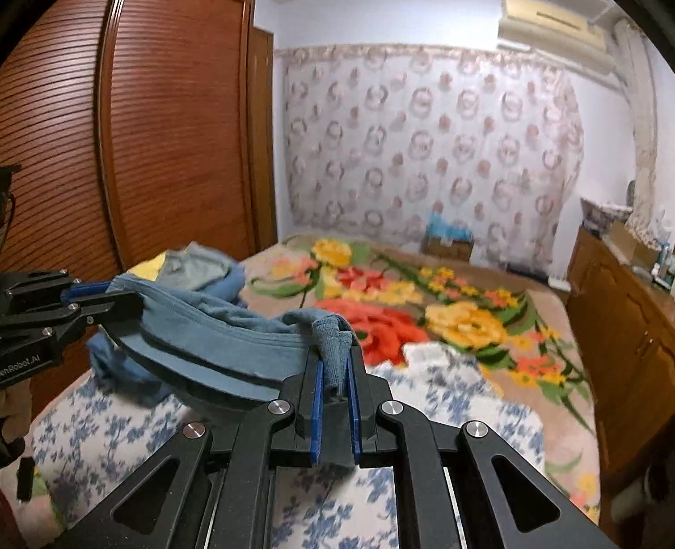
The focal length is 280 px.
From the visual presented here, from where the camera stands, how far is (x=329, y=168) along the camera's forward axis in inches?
84.77

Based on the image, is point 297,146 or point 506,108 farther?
point 297,146

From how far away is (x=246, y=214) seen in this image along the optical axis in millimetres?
1334

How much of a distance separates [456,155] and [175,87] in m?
1.761

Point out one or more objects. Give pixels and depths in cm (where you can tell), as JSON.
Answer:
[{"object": "blue-and-white floral sheet", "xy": [125, 431]}, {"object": "wooden wardrobe", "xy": [157, 125], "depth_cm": 71.8}, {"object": "bright flower blanket", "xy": [466, 323], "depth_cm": 86.6}]

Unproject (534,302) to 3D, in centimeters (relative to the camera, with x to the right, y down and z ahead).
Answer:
(86.9, 11.3, 100.6)

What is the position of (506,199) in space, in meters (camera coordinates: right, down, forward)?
(1.211, -0.547, 1.697)

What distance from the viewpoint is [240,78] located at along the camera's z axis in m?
0.994

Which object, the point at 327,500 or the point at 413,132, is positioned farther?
the point at 413,132

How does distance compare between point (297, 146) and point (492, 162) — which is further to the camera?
point (297, 146)

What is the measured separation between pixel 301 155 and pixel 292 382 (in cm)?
236.0

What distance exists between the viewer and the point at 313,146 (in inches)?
83.41

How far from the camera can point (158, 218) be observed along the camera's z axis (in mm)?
837

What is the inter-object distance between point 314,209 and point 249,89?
1.347 m

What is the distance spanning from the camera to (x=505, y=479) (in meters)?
0.049

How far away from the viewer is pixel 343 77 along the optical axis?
1.764 metres

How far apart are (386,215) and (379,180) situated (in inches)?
11.22

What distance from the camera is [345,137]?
6.531ft
